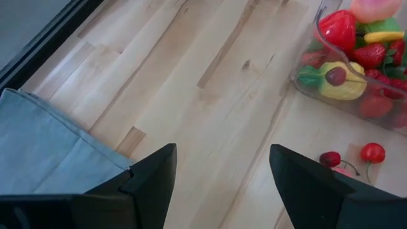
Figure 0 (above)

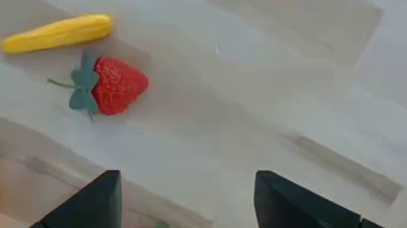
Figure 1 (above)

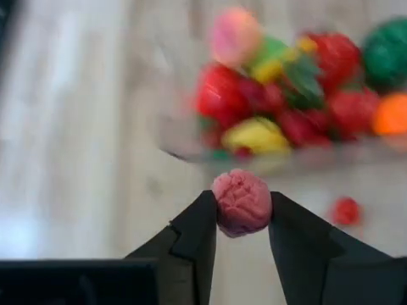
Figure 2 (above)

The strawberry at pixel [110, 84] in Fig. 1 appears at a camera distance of 0.201 m.
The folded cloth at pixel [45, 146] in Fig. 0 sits 0.268 m from the camera.
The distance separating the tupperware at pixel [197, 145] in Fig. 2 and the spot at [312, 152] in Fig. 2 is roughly 0.125 m.
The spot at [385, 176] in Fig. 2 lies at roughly 0.246 m from the camera.
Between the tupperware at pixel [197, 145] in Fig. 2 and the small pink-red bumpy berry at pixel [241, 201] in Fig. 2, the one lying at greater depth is the tupperware.
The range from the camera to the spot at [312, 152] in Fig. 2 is 0.242 m.
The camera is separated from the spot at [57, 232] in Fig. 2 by 0.318 m.
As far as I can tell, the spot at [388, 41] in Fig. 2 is 0.232 m from the camera.
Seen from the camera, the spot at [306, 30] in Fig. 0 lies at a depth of 0.330 m.
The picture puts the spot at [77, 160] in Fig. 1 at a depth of 0.234 m.
